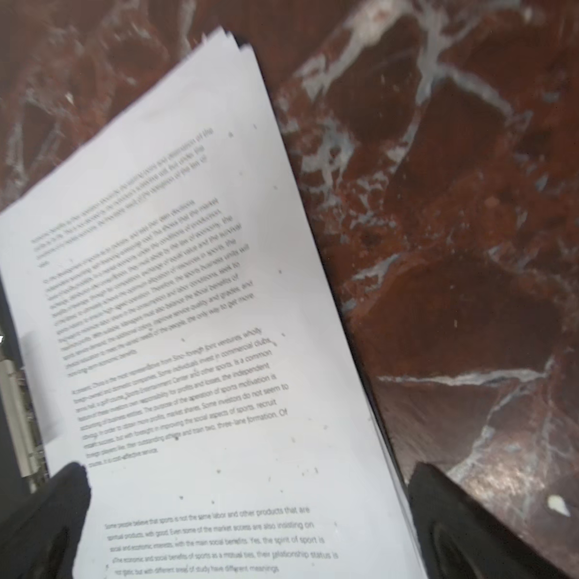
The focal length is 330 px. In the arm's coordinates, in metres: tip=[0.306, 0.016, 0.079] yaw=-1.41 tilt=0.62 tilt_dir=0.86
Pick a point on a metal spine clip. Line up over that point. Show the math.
Metal spine clip: pixel (11, 382)
Where the gripper would land: (301, 403)
Gap right in the image ≈ -0.181 m
Gap up in the image ≈ -0.003 m
Image right, in the arm's axes = (cos(yaw), sin(yaw)) = (cos(-1.41), sin(-1.41)) = (0.160, -0.987)
Image up, in the arm's axes = (-sin(yaw), cos(yaw)) = (0.987, 0.160)
Move = gap right × image right + gap up × image up = -0.181 × (0.160, -0.987) + (-0.003) × (0.987, 0.160) = (-0.032, 0.178) m
Goal = tip + move = (0.306, 0.016) + (-0.032, 0.178) = (0.274, 0.194) m
Length of the move = √((-0.032)² + 0.178²) = 0.181 m
Lined up to begin with (within 0.02 m)? 0.181 ≥ 0.02, so no
